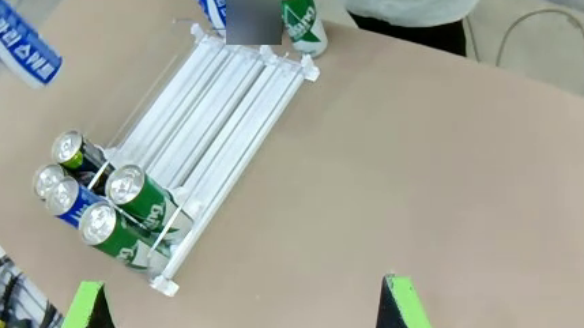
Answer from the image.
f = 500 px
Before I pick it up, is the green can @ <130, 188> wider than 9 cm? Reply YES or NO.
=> NO
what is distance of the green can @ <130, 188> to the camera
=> 542 mm
